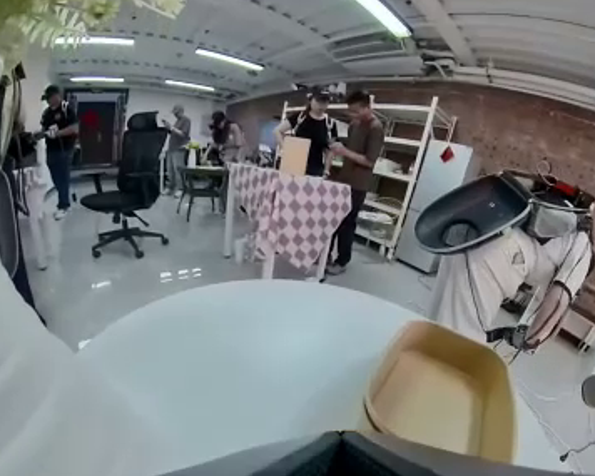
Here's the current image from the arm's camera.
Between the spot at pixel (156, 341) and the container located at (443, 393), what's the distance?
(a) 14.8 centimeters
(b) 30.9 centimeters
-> b
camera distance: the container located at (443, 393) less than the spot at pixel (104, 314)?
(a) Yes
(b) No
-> a
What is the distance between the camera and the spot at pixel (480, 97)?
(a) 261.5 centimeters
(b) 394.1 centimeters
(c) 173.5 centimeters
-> a
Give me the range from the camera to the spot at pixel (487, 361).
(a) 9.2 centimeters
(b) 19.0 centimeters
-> b
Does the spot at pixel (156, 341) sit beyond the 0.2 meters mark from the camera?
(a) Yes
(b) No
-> a
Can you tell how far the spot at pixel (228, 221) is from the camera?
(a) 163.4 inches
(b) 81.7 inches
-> b
